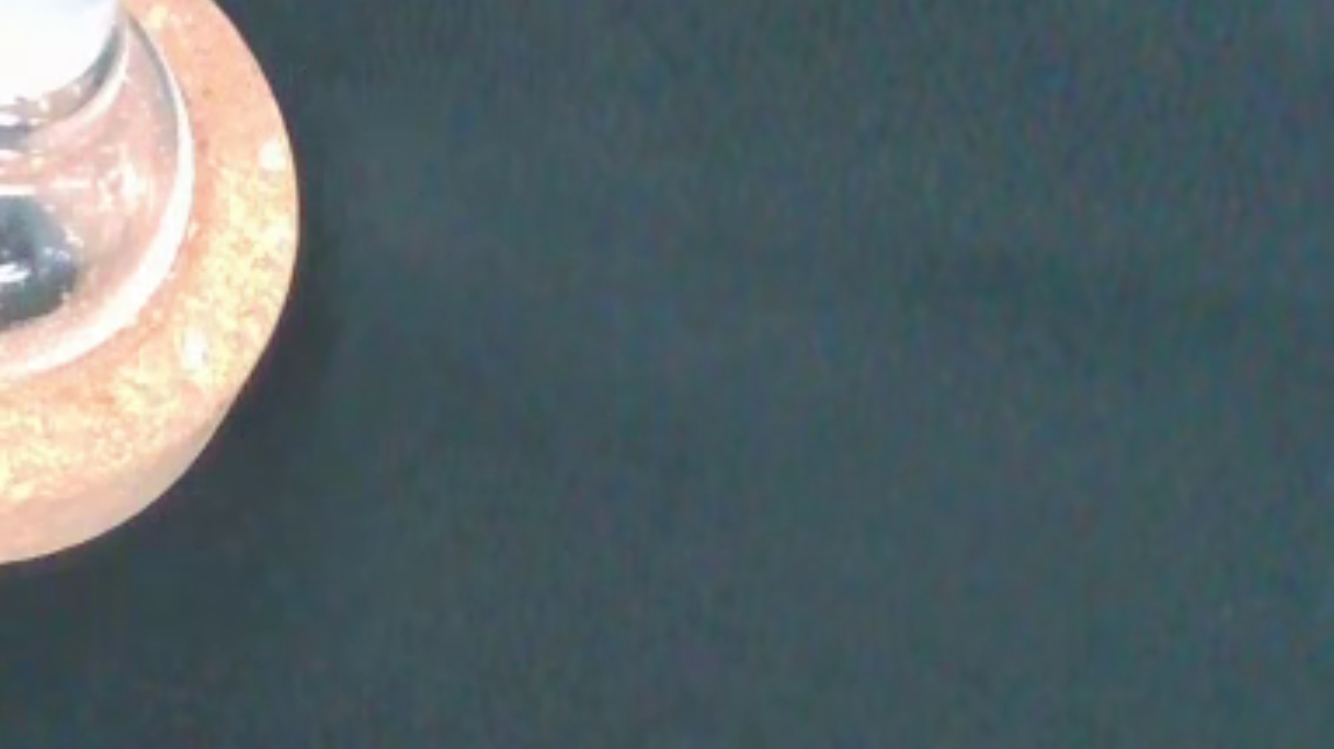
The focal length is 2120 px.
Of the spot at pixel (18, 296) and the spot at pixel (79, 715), the spot at pixel (79, 715) is lower.
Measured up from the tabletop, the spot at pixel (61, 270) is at 3.4cm.
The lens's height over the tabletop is 25.8cm.
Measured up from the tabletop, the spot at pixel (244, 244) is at 2.8cm.
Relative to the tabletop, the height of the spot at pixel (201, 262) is 2.9cm.
